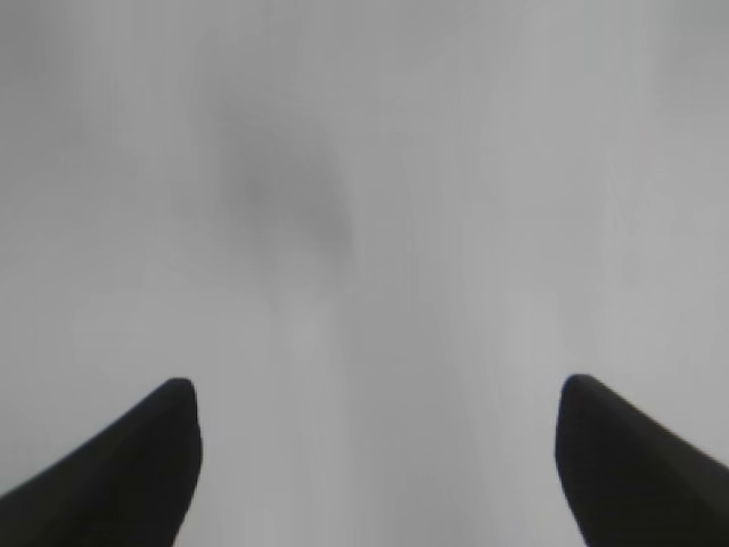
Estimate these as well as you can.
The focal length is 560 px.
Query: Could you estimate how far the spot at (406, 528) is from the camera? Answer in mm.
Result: The depth of the spot at (406, 528) is 272 millimetres.
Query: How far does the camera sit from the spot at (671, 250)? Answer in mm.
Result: The distance from the camera to the spot at (671, 250) is 215 millimetres.
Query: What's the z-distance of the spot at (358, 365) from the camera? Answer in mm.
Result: The spot at (358, 365) sits 255 millimetres from the camera.
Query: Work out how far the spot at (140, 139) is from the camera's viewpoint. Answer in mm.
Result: The spot at (140, 139) appears at a camera distance of 249 millimetres.
